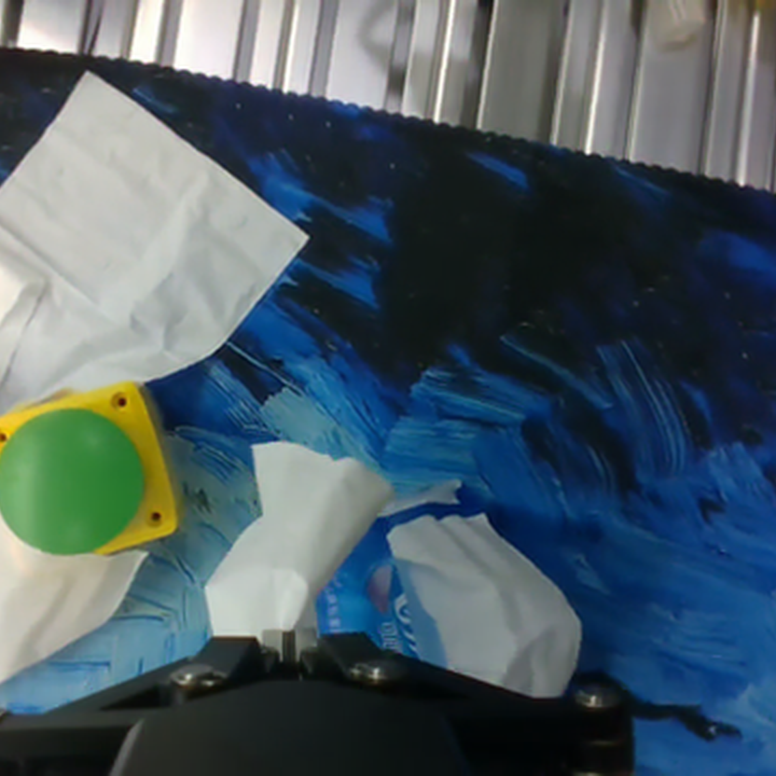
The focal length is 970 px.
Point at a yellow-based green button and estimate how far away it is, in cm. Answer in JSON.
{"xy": [67, 477], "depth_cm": 38.8}
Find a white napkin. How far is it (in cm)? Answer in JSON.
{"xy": [507, 628], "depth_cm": 39.1}
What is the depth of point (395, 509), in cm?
44.0
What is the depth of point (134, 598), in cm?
47.0
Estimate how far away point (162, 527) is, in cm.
41.2
